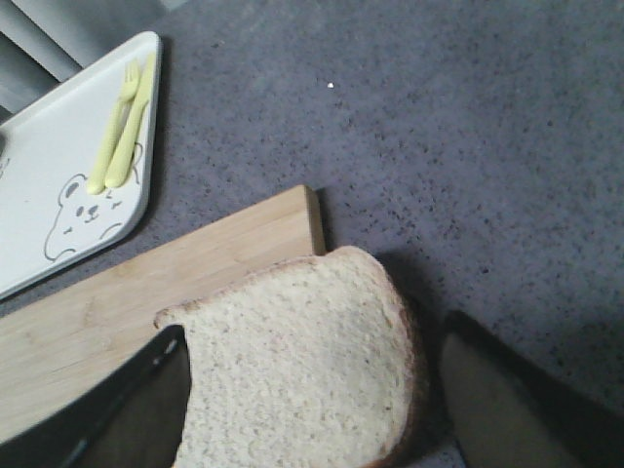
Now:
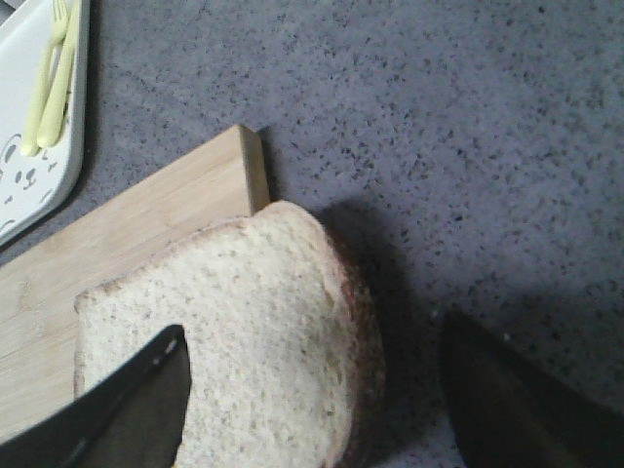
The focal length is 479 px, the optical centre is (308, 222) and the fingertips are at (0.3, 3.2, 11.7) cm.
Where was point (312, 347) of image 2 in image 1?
[374, 358]
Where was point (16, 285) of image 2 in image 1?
[80, 304]
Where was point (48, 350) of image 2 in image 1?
[112, 362]
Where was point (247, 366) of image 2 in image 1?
[317, 371]
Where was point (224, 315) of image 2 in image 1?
[297, 331]
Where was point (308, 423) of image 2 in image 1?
[370, 416]
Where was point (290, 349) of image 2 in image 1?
[355, 359]
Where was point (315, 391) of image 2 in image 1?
[376, 391]
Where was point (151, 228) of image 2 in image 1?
[221, 262]
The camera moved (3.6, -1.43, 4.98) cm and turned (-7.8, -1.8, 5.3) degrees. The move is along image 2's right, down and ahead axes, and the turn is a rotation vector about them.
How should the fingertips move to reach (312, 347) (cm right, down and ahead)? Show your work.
In image 1: (374, 358)
Lens distortion: small
Without the rotation = (374, 358) rotated by (7.8, 1.8, -5.3) degrees = (396, 283)
Shift in x = 396 − 312 = 84 px
Pixels from centre = 396 − 308 = 88 px
Depth = (focal length × move right − pixels from centre × move ahead) / shift = (479 × 3.6 − 88 × 4.98) / 84 = (1724.4 − 438.24) / 84 = 1286.16 / 84 = 15.3 cm
Right of the camera = (x − centre x) × depth / focal length = (312 − 308) × 15.3 / 479 = 0.1 cm
Down from the camera = (y − centre y) × depth / focal length = (347 − 222) × 15.3 / 479 = 4.0 cm
From the fingertips = (right, down, depth) − fingertips = (0.1, 4.0, 15.3) − (0.3, 3.2, 11.7) = (-0.2, 0.8, 3.6) cm
Would the fingertips close on that exact spot? no
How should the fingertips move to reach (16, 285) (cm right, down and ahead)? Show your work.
In image 1: (80, 304)
Lens distortion: small
Without the rotation = (80, 304) rotated by (7.8, 1.8, -5.3) degrees = (107, 257)
Shift in x = 107 − 16 = 91 px
Pixels from centre = 107 − 308 = -201 px
Depth = (focal length × move right − pixels from centre × move ahead) / shift = (479 × 3.6 − (-201) × 4.98) / 91 = (1724.4 − (-1000.98)) / 91 = 2725.38 / 91 = 29.9 cm
Right of the camera = (x − centre x) × depth / focal length = (16 − 308) × 29.9 / 479 = -18.2 cm
Down from the camera = (y − centre y) × depth / focal length = (285 − 222) × 29.9 / 479 = 3.9 cm
From the fingertips = (right, down, depth) − fingertips = (-18.2, 3.9, 29.9) − (0.3, 3.2, 11.7) = (-18.5, 0.7, 18.2) cm
Would the fingertips close on that exact spot? no
